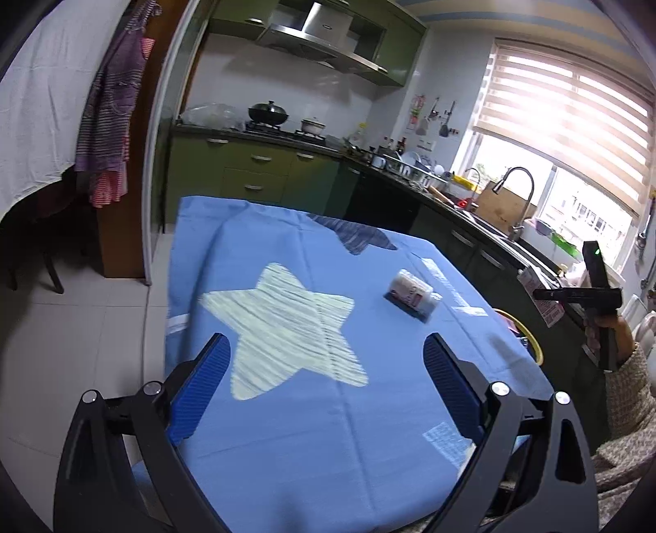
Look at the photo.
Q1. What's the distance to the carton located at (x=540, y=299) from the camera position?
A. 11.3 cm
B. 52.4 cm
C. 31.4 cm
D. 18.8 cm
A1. C

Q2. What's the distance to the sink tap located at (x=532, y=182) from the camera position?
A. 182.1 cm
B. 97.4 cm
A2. B

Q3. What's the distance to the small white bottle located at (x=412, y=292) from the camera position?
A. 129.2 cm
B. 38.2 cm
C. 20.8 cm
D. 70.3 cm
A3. B

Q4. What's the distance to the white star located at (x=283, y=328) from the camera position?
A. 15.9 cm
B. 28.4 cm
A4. B

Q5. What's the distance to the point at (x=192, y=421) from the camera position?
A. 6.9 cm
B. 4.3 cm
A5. A

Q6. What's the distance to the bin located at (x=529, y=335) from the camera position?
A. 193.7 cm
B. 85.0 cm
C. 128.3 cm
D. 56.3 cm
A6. D

